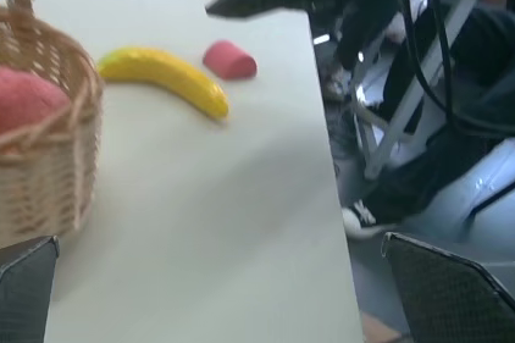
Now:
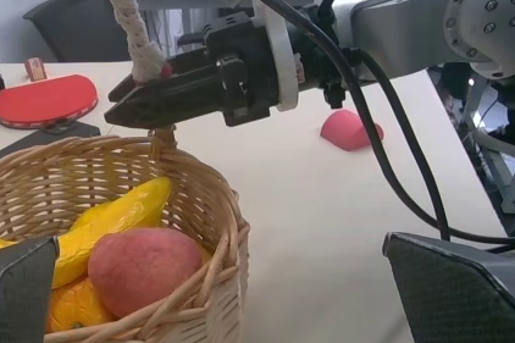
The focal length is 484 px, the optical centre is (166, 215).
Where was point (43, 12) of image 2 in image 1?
out of view
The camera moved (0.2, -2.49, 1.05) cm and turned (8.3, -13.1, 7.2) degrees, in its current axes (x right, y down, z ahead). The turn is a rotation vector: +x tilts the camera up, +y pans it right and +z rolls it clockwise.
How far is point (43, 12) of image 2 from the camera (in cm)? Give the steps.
Same point in image 1: out of view, so can't triangulate
Depth by eye ~ 99.1 cm
